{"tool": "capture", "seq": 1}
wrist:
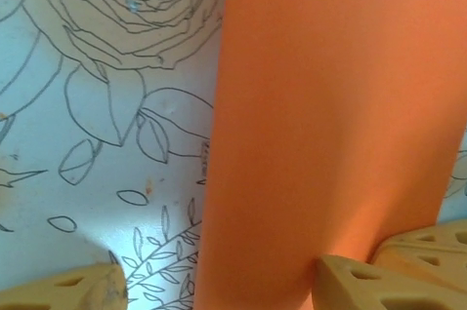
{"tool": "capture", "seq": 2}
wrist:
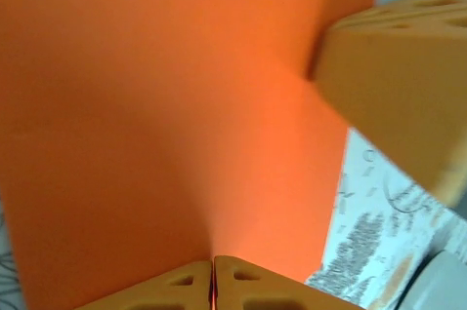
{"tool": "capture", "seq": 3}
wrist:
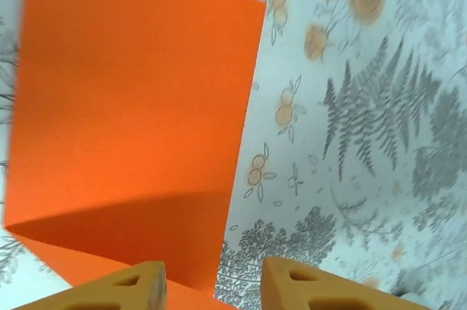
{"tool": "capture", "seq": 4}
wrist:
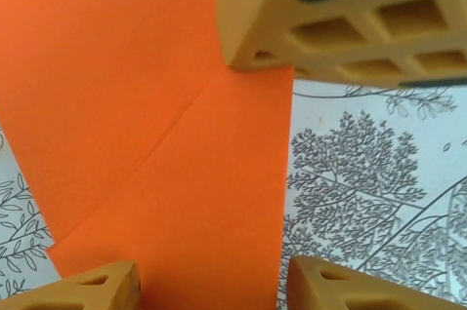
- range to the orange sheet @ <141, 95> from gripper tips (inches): 2.2
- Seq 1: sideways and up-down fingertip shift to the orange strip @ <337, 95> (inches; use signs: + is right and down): [1.1, -1.7]
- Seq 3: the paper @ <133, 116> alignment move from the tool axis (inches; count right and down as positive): [-1.2, -0.6]
